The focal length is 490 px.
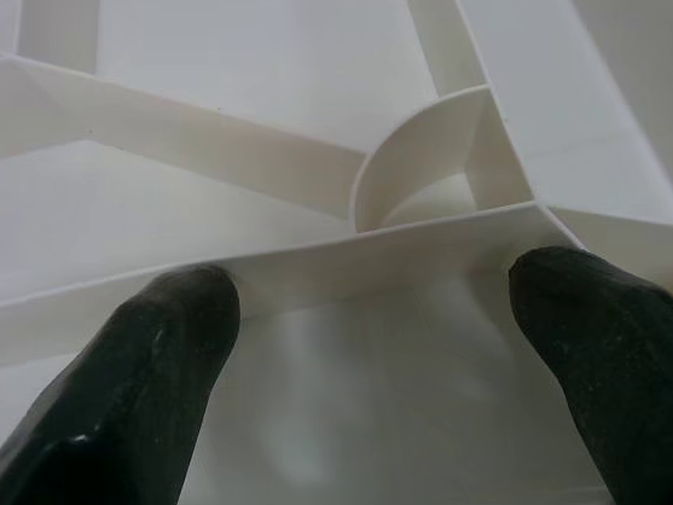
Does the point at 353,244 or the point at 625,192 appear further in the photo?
the point at 625,192

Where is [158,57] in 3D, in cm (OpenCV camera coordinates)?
(-5.3, -5.8, 14.5)

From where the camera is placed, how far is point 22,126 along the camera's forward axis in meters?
0.132

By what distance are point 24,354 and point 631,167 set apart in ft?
0.494

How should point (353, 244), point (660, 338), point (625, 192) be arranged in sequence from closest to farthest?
point (660, 338)
point (353, 244)
point (625, 192)

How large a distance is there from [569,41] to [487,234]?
0.268 ft

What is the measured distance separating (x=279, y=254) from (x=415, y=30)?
0.089 metres

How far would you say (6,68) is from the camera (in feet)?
0.403

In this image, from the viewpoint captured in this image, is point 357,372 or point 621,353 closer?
point 621,353

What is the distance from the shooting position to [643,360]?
6.3 cm

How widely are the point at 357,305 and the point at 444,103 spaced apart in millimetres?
49

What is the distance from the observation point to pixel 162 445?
0.221 feet

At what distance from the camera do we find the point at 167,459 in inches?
2.72

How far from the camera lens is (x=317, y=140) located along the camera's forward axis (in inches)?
4.48

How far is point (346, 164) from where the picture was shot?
112 millimetres

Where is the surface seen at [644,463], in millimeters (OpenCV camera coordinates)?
(40, 27, 64)

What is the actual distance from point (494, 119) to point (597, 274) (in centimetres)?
4.7

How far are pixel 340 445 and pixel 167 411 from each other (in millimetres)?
48

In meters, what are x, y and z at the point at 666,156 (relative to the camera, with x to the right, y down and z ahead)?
(0.081, -0.024, 0.120)

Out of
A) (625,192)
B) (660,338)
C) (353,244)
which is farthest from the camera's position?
(625,192)

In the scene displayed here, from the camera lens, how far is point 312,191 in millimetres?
121

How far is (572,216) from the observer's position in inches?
3.93
